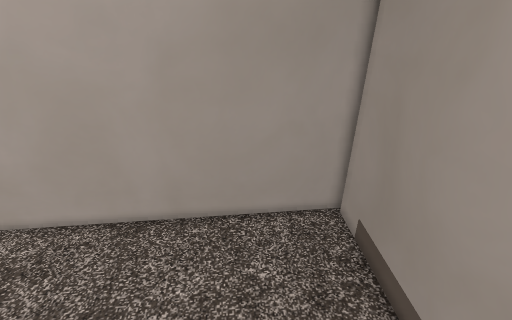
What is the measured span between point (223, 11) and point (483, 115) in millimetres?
547

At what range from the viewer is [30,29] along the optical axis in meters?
0.660

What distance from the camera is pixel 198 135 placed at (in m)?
0.831

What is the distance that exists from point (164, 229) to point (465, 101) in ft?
2.678

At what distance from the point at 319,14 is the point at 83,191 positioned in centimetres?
80.1

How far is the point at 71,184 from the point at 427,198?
0.898 meters

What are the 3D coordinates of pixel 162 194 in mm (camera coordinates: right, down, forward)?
(-283, 105, 914)

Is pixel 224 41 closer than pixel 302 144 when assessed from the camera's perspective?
Yes

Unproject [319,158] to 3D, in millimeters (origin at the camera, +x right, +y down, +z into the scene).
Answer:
(192, -5, 915)

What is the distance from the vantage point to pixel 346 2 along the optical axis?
706 millimetres

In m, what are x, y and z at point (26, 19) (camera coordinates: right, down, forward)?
(-0.494, -0.303, 0.650)

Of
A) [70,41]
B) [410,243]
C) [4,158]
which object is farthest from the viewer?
[4,158]

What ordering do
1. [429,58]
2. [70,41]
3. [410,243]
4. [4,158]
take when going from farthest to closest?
[4,158] → [70,41] → [410,243] → [429,58]

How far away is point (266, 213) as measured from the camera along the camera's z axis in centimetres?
99.4

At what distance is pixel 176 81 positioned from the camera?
2.467 ft

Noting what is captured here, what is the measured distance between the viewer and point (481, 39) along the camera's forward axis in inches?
17.01

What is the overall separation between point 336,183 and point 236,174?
325mm

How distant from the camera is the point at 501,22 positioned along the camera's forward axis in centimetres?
40.0

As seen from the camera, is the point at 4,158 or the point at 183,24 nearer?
the point at 183,24

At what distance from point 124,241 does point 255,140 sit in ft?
1.580

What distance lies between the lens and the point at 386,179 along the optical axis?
2.311 ft

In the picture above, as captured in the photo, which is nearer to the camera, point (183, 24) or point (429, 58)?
point (429, 58)

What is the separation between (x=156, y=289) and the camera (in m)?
0.742
